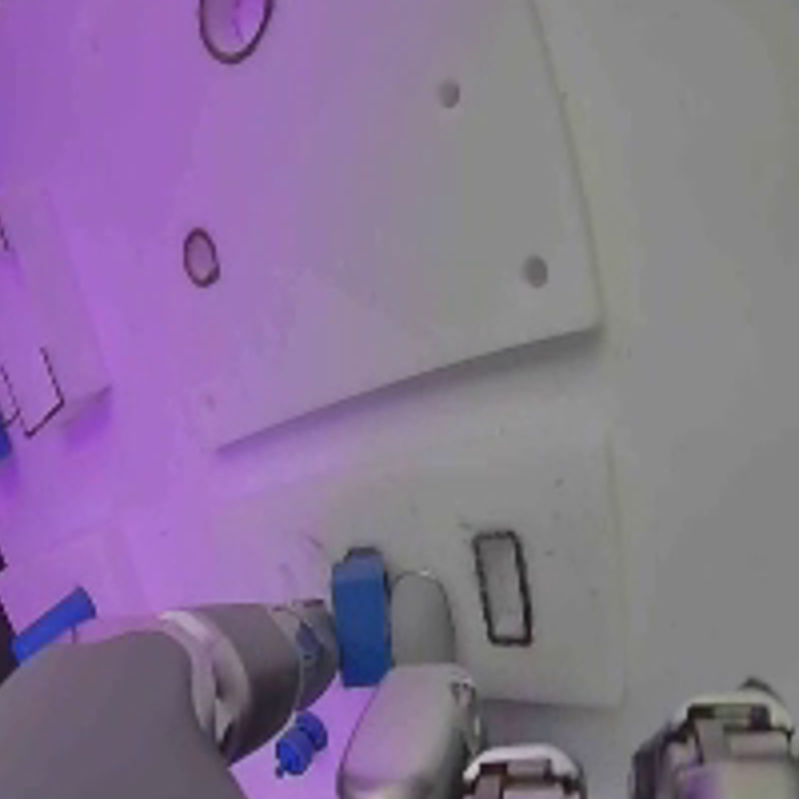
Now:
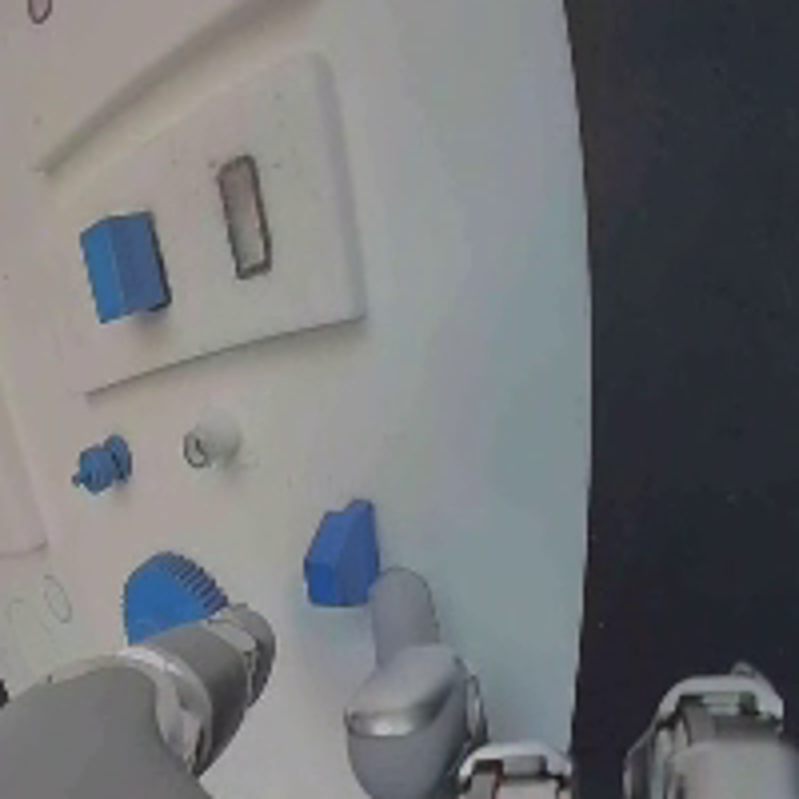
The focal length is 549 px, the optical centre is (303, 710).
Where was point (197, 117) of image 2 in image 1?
[445, 460]
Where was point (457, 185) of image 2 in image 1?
[737, 601]
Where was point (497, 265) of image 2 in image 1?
[762, 678]
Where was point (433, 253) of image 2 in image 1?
[703, 658]
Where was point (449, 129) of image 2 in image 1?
[738, 543]
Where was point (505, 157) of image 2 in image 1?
[788, 583]
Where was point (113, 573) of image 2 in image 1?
out of view
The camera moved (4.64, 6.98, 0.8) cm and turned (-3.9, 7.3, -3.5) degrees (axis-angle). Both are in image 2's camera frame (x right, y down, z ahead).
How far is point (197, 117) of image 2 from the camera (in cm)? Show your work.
In image 1: (445, 460)
Lens distortion: too large to triangulate
Depth ~ 10.6 cm
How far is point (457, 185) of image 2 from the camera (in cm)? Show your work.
In image 1: (737, 601)
Lens distortion: too large to triangulate
Depth ~ 9.3 cm
